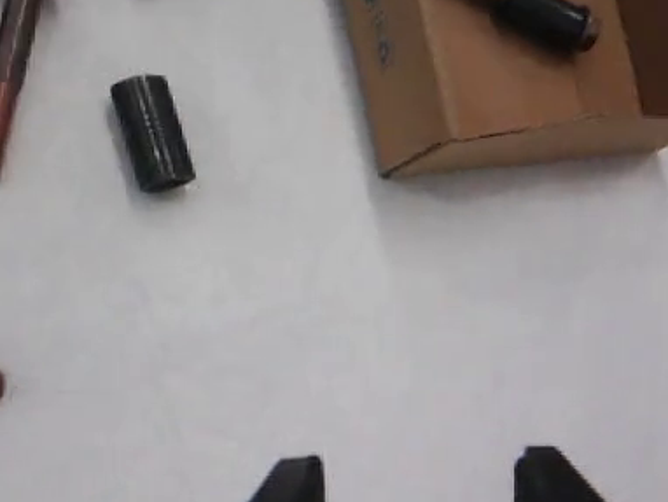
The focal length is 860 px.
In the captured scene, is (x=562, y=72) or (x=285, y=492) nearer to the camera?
(x=285, y=492)

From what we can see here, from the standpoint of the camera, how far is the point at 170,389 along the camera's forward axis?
0.897 feet

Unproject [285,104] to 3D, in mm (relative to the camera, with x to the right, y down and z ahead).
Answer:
(-17, -52, 311)

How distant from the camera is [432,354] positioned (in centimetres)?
31.3

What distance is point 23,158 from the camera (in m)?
0.273

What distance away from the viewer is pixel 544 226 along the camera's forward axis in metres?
0.344

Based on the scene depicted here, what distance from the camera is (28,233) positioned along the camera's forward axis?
10.54 inches

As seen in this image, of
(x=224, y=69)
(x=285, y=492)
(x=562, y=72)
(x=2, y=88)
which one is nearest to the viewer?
(x=285, y=492)

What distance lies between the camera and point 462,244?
32.8cm

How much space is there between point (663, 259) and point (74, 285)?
0.242m

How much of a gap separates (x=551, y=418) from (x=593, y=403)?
2.2cm

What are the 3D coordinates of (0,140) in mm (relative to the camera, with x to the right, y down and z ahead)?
(-96, -32, 264)

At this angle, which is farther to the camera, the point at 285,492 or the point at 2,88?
the point at 2,88

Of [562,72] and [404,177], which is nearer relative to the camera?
[404,177]

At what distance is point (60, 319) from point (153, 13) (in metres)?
0.108

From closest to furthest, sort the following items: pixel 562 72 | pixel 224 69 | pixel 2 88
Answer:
pixel 2 88 → pixel 224 69 → pixel 562 72

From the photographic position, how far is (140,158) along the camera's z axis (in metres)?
0.274

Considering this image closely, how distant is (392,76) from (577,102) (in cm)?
10.2

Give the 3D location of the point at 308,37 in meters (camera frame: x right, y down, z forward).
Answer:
(-0.009, -0.078, 0.320)

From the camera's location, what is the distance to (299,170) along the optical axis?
0.307 m

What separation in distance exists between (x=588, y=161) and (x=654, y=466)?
130 mm

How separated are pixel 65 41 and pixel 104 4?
1.9 centimetres

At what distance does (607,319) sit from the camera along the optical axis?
1.140 feet
